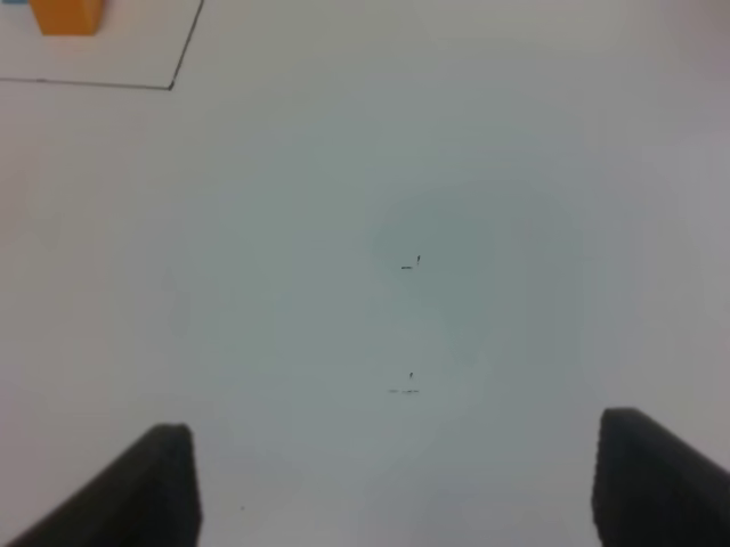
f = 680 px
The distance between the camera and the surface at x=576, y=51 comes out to 55 cm.
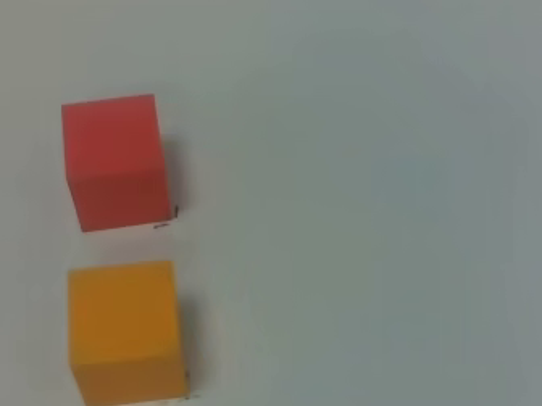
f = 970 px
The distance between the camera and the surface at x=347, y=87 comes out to 47 cm.
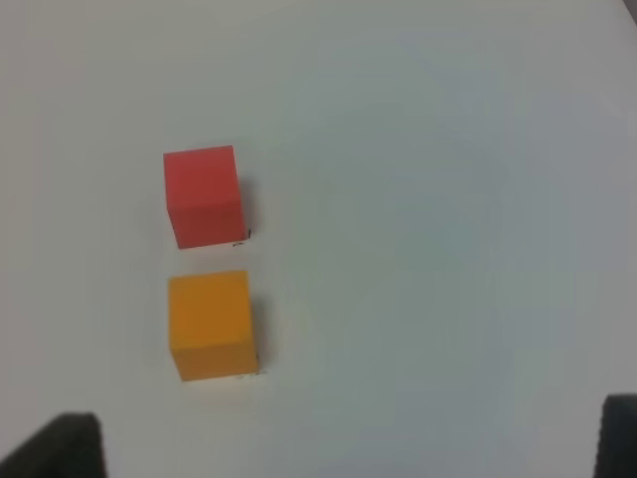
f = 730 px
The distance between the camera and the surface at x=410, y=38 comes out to 53 cm.
